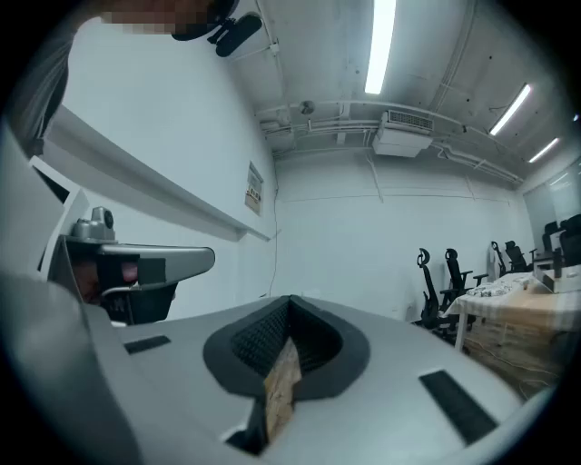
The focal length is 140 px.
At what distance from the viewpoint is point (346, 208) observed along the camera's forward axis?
1899mm

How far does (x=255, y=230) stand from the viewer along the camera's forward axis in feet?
4.728

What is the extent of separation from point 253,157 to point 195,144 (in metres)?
0.866

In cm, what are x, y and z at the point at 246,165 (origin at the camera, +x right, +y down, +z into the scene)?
(-43.3, -66.5, 126.4)

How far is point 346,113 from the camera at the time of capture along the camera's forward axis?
146.0 cm

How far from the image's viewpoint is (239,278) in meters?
1.273

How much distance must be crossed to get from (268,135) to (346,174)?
4.387 ft

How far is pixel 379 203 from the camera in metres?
1.811

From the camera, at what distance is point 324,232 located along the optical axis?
189.5 centimetres

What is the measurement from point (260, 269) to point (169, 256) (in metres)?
1.642

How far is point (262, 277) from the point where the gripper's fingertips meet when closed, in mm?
1696

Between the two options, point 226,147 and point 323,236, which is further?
point 323,236

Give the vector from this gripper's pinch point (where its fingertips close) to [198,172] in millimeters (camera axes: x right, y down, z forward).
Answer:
(-532, -407, 579)

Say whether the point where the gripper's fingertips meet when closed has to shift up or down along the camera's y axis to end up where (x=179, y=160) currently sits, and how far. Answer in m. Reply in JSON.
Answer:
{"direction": "up", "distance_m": 0.423}

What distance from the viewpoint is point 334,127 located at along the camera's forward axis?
163.5 cm

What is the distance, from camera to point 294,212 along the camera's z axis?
2.048 m

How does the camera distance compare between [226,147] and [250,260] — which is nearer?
[226,147]

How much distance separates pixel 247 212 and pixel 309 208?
1.026 metres

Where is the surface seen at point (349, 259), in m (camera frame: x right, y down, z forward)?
(0.803, 0.369, 1.753)

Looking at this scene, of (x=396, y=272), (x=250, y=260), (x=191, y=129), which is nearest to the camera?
(x=191, y=129)

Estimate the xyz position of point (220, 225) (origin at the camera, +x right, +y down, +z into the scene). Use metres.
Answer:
(-0.602, -0.055, 1.114)

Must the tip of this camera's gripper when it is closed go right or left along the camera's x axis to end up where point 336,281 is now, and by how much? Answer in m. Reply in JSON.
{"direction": "right", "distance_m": 0.632}

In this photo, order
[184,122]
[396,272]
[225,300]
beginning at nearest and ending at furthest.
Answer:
[184,122] → [225,300] → [396,272]

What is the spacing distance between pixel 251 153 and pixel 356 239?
1703 mm

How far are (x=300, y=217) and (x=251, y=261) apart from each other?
3.224ft

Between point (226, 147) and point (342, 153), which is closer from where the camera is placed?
point (226, 147)

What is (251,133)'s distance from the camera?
133.4 cm
